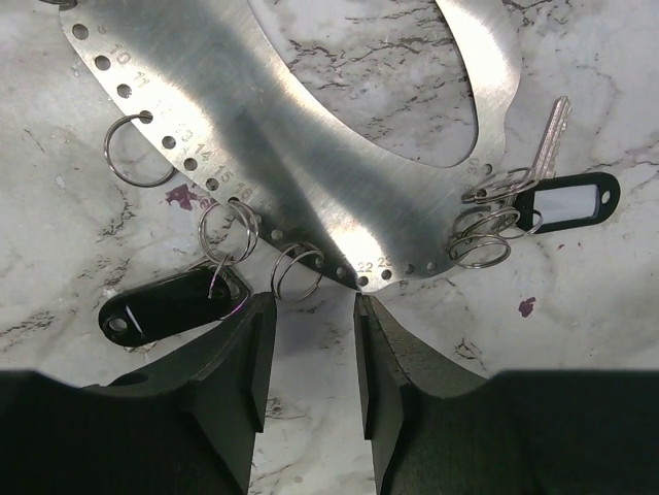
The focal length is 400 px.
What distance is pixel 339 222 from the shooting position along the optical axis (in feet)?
0.504

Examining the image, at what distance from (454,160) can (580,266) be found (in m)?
0.080

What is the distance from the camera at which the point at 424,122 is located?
5.82 inches

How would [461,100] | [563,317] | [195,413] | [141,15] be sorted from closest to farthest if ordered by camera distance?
1. [195,413]
2. [141,15]
3. [461,100]
4. [563,317]

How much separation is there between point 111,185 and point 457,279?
13.7 cm

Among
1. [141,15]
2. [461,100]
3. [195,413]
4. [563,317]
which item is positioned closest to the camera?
[195,413]

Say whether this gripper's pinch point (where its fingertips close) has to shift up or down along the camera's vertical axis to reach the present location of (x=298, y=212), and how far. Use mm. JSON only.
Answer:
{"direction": "up", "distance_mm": 33}

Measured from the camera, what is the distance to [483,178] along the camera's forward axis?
0.158m

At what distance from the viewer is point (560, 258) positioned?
0.576ft

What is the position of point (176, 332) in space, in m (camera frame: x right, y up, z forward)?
(-0.059, -0.030, 0.152)

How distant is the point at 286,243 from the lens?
0.500 feet

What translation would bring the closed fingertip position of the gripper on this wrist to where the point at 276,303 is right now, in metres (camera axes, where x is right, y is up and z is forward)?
(-0.016, -0.001, 0.011)

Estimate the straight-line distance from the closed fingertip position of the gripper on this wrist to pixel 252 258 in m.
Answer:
0.029

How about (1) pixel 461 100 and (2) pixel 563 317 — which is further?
(2) pixel 563 317

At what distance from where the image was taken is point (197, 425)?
6.5 centimetres

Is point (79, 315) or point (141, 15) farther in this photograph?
point (79, 315)

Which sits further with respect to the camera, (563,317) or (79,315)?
(563,317)

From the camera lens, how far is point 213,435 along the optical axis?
2.93 inches

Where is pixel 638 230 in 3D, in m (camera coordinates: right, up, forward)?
(0.137, 0.010, 0.178)

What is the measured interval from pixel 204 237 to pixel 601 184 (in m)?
0.162

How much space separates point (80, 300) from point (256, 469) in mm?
106

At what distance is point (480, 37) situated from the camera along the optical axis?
14.2cm

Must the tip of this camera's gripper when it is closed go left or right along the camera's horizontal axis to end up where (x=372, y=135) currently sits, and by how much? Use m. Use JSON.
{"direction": "right", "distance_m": 0.021}

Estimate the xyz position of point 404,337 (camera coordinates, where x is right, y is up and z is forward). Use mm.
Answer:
(18, -21, 100)

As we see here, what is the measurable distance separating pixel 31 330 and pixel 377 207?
136mm

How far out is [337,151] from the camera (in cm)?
14.6

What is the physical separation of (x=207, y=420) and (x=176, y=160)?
96 millimetres
